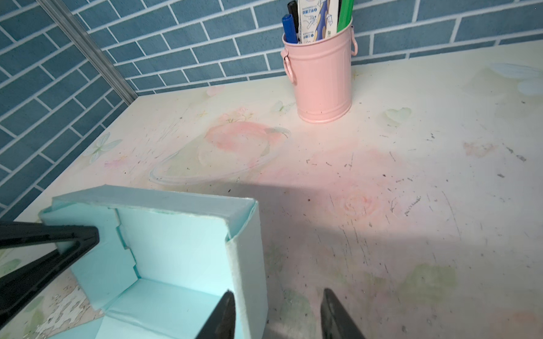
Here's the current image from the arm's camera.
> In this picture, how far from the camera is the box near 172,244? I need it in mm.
187 mm
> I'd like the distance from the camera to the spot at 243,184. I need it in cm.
31.4 cm
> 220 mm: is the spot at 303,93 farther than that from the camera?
Yes
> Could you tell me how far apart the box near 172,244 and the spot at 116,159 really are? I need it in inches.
16.1 in
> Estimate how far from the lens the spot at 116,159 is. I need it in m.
0.484 m
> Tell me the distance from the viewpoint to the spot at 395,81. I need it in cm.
36.4 cm
